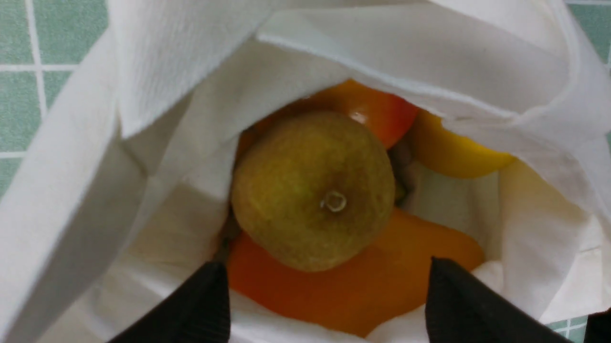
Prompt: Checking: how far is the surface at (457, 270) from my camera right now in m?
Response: 0.11

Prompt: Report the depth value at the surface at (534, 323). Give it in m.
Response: 0.08

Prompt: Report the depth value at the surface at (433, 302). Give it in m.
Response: 0.11

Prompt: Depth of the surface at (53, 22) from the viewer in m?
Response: 0.19

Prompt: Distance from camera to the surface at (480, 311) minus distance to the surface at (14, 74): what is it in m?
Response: -0.10

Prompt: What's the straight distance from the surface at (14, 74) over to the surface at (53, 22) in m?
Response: 0.03

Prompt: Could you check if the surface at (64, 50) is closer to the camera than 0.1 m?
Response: no

